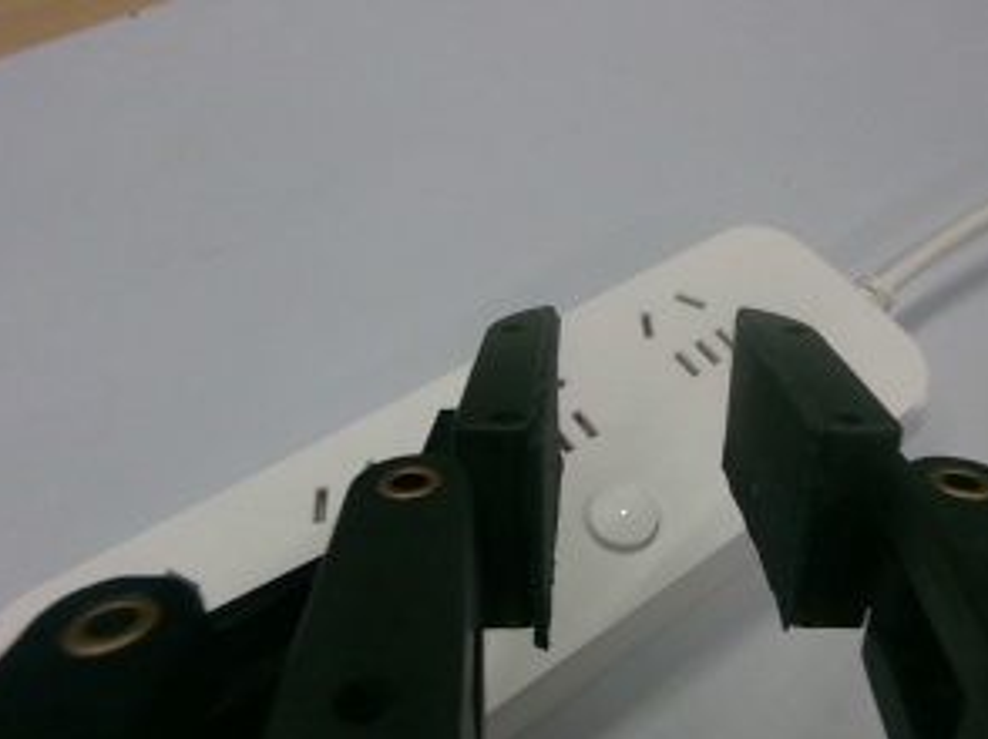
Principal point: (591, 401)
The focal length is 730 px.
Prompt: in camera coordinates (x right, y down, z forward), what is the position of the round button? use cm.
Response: 0.7, 2.2, 14.9

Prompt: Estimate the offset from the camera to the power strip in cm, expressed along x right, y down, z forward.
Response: 1.2, 2.9, 14.6

